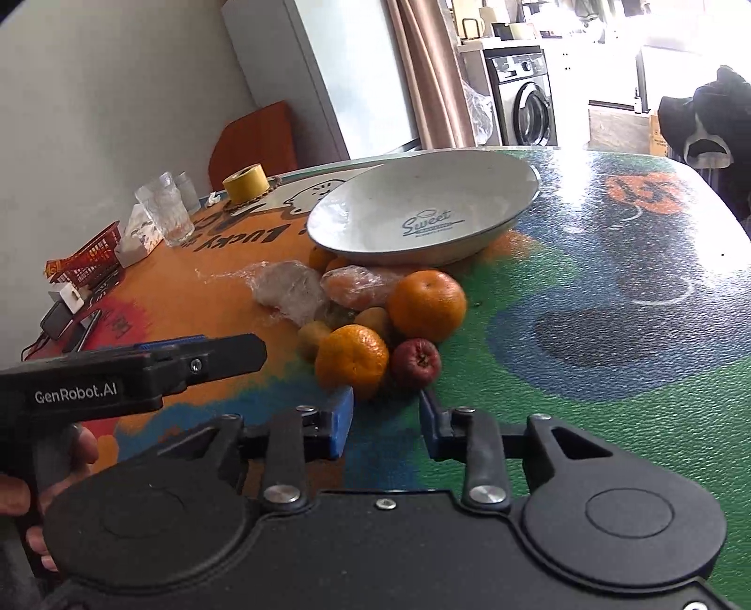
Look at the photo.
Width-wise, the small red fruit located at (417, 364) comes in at 1 inch.
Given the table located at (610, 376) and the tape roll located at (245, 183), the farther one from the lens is the tape roll.
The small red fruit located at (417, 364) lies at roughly 7 inches from the camera.
